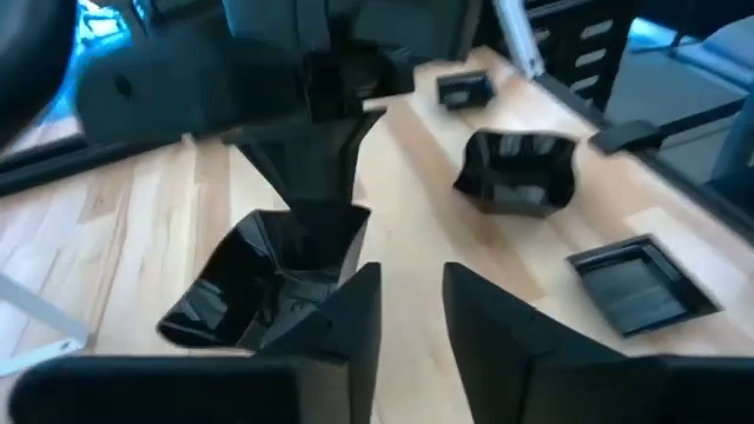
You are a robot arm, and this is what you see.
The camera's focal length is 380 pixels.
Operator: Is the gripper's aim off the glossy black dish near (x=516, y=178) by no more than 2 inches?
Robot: nope
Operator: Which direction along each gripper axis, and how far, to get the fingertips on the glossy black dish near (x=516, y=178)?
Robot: right: 4.4 inches; down: 1.1 inches; forward: 9.2 inches
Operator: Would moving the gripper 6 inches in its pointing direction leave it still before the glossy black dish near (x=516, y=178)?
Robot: yep
